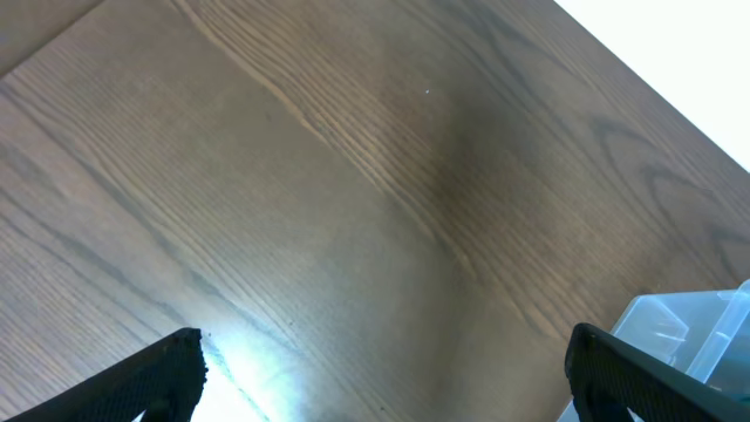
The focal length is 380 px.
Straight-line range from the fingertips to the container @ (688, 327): 0.408 m.
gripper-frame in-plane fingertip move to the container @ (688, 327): Right 0.299 m / down 0.187 m.
